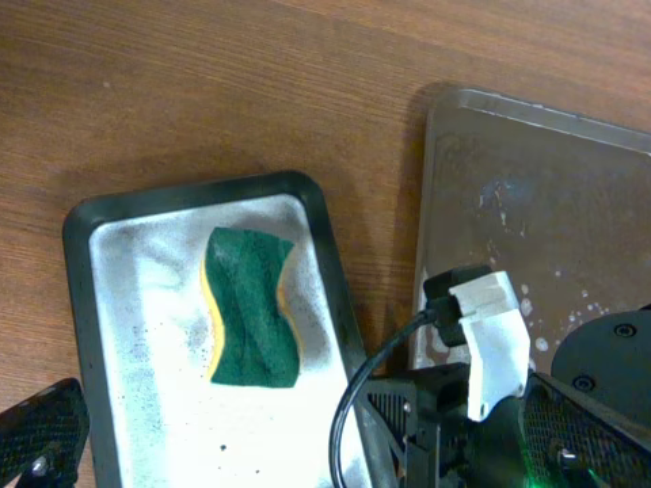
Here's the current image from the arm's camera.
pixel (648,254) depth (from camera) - 43.9 cm
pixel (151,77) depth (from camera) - 38.2 cm
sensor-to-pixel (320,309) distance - 35.7 cm
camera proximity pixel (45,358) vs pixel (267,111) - pixel (45,358)
